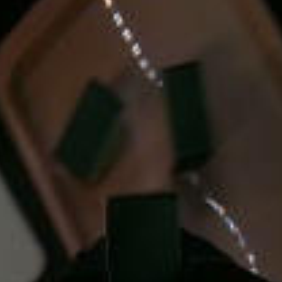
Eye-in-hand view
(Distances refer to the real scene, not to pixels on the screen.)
- Distance (pixel x=185, y=58, pixel x=55, y=1): 3.3 in
- pixel x=215, y=115 z distance from camera: 10.4 in
- point-to-point distance pixel x=55, y=234–pixel x=79, y=210: 0.7 in
- Euclidean distance pixel x=215, y=115 to pixel x=164, y=128: 1.3 in
- pixel x=164, y=128 camera distance: 10.4 in
- estimated depth of pixel x=55, y=1: 10.4 in
- pixel x=23, y=106 distance from viewpoint: 10.3 in
- pixel x=55, y=234 depth value: 10.0 in
